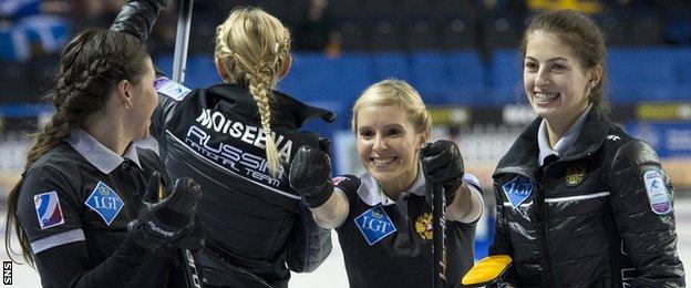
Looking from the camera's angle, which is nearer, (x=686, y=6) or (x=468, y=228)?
(x=468, y=228)

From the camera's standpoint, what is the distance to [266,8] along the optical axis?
82.5 feet

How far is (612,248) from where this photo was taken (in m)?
6.18

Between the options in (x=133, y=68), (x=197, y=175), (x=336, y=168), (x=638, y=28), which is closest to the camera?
(x=133, y=68)

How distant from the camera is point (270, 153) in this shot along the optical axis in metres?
6.73

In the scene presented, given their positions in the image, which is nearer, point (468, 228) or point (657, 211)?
point (657, 211)

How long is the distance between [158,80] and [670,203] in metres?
2.32

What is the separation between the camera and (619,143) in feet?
20.4

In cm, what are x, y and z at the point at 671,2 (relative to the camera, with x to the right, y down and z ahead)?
(453, -196, 2898)

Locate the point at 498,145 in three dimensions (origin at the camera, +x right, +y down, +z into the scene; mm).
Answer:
(1673, 18, 22781)

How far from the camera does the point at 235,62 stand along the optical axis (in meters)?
7.06

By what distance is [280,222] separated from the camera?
7.15 meters

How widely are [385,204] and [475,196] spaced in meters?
0.34

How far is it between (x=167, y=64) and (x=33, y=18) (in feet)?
8.43

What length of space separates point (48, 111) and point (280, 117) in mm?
13679

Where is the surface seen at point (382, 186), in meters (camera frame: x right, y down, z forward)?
(0.13, 0.15, 7.36)

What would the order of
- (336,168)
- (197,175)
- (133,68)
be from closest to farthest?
(133,68) → (197,175) → (336,168)

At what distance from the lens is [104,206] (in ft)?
18.4

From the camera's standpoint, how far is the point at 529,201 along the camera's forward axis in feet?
21.0

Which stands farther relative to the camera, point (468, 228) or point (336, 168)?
point (336, 168)

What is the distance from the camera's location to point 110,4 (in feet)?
81.0

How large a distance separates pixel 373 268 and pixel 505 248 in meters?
0.58

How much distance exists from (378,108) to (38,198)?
2.11 meters
